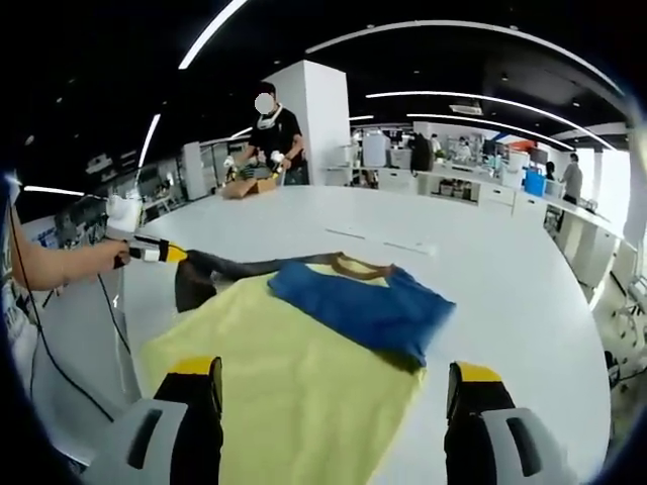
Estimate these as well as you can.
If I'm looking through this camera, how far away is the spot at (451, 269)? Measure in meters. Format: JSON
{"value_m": 0.387}
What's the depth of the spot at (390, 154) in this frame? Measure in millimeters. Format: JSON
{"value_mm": 2160}
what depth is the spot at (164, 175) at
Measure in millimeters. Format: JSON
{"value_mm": 4112}
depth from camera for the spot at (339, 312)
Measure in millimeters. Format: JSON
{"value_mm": 301}
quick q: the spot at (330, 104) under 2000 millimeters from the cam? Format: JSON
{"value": false}
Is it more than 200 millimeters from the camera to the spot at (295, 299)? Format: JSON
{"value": true}
